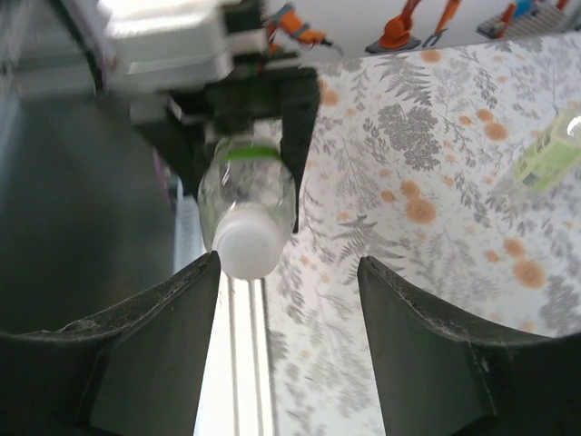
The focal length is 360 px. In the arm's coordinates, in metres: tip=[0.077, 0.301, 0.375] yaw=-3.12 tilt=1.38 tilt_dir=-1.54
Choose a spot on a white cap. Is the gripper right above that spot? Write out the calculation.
White cap: pixel (249, 240)
Where the gripper would land: (303, 366)
Error right in the picture ≈ -0.019 m
Error up in the picture ≈ 0.013 m
Picture right, in the arm's axes = (cos(yaw), sin(yaw)) = (cos(-3.12), sin(-3.12)) = (-1.000, -0.022)
Picture up, in the arm's axes = (-sin(yaw), cos(yaw)) = (0.022, -1.000)
Move = error right × picture right + error up × picture up = -0.019 × (-1.000, -0.022) + 0.013 × (0.022, -1.000) = (0.019, -0.013) m
New position = tip + move = (0.077, 0.301) + (0.019, -0.013) = (0.096, 0.288) m
Distance to move = √(0.019² + (-0.013)²) = 0.023 m
Lined up (within 0.02 m)? 0.023 ≥ 0.02, so no
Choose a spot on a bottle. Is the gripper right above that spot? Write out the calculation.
Bottle: pixel (247, 194)
Where the gripper would land: (303, 366)
Error right in the picture ≈ -0.024 m
Error up in the picture ≈ 0.047 m
Picture right, in the arm's axes = (cos(yaw), sin(yaw)) = (cos(-3.12), sin(-3.12)) = (-1.000, -0.022)
Picture up, in the arm's axes = (-sin(yaw), cos(yaw)) = (0.022, -1.000)
Move = error right × picture right + error up × picture up = -0.024 × (-1.000, -0.022) + 0.047 × (0.022, -1.000) = (0.025, -0.046) m
New position = tip + move = (0.077, 0.301) + (0.025, -0.046) = (0.102, 0.255) m
Distance to move = √(0.025² + (-0.046)²) = 0.052 m
Lined up (within 0.02 m)? 0.052 ≥ 0.02, so no
